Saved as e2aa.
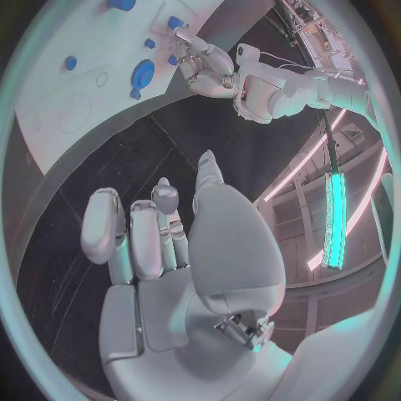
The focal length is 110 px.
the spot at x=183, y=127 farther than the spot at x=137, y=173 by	11.9 cm
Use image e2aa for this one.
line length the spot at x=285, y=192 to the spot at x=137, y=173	331.3 cm
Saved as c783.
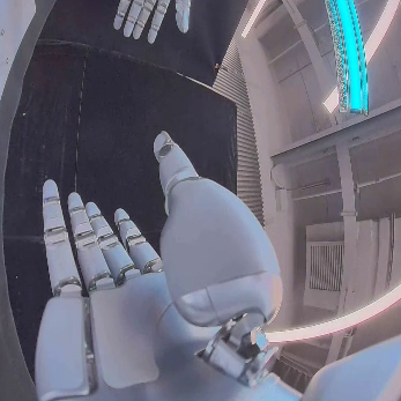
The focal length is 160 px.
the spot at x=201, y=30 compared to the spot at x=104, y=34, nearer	the spot at x=104, y=34
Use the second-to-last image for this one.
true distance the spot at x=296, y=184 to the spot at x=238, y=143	222.3 cm
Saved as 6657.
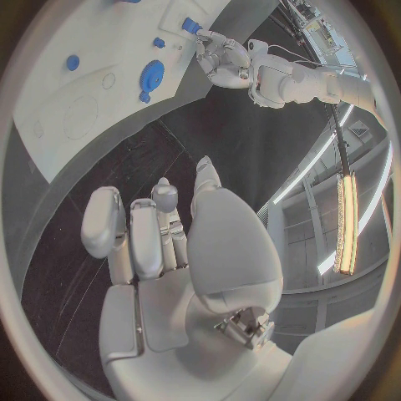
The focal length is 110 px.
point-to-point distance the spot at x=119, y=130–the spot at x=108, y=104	9.2 cm
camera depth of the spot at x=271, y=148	88.0 cm
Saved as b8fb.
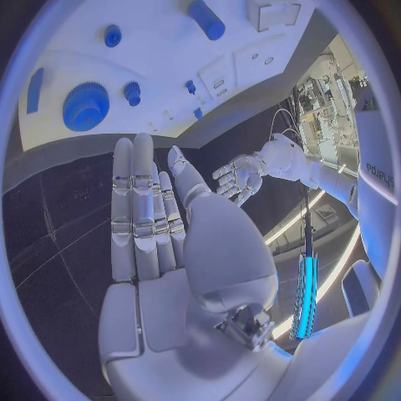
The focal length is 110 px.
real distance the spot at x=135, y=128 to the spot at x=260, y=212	124.4 cm
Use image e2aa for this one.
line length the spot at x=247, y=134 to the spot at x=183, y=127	57.1 cm
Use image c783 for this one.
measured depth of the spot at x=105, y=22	48.0 cm
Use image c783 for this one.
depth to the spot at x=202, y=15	73.1 cm
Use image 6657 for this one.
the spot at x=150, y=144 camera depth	79.2 cm
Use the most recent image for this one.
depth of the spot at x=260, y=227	114.7 cm
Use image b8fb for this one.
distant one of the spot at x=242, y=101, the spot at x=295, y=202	the spot at x=295, y=202
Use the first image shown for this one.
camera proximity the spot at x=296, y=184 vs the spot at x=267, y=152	the spot at x=267, y=152
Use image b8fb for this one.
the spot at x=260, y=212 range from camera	110.3 cm
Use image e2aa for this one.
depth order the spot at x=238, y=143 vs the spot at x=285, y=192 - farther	the spot at x=285, y=192
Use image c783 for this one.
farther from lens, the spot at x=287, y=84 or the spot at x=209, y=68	the spot at x=287, y=84
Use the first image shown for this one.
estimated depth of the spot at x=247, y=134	89.2 cm
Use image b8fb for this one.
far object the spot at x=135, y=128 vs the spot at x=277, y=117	the spot at x=277, y=117
